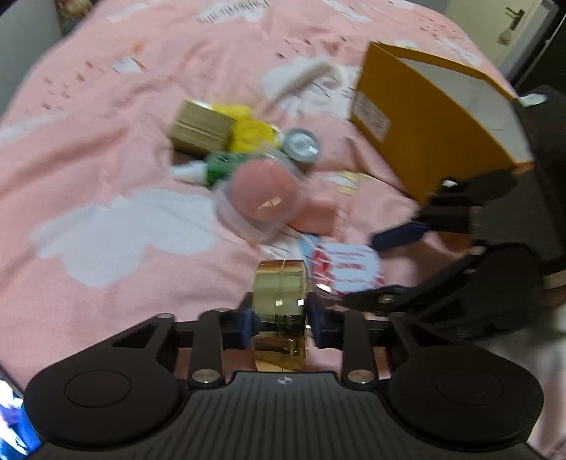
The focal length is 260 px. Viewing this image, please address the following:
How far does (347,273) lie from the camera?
8.24 inches

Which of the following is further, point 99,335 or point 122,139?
point 122,139

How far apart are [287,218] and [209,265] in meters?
0.078

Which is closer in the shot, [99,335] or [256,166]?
[99,335]

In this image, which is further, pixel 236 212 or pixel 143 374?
pixel 236 212

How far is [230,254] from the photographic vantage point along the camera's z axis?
18.7 centimetres

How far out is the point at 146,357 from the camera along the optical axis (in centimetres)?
6.3

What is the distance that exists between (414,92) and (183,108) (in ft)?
0.772

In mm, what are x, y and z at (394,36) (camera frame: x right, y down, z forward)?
(336, -614, 587)

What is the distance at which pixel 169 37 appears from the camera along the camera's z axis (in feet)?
1.277

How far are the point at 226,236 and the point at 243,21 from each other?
542 millimetres

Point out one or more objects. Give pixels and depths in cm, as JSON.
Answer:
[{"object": "gold compact", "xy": [281, 311], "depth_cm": 12.4}, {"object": "pink bedspread", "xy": [106, 149], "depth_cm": 24.5}]

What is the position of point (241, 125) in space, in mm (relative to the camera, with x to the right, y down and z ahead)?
(-50, -128, 285)

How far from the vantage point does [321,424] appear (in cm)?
4.5

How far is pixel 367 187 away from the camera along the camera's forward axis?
0.275 metres

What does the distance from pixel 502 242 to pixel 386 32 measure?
826 millimetres

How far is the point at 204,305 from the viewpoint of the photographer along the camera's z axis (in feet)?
0.515

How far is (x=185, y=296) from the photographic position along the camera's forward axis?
15.4cm
